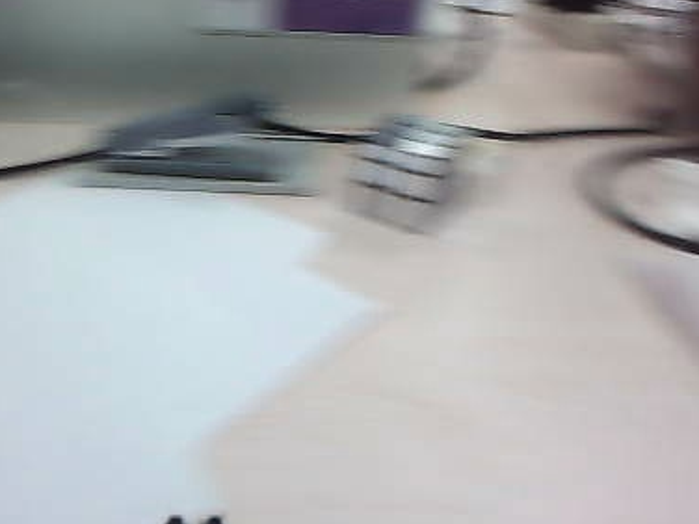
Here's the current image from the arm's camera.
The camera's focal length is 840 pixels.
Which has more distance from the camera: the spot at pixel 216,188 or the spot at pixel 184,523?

the spot at pixel 216,188

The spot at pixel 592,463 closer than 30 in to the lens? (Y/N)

Y

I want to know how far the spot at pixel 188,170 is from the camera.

23.8 in

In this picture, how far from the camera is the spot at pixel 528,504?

15.2 in

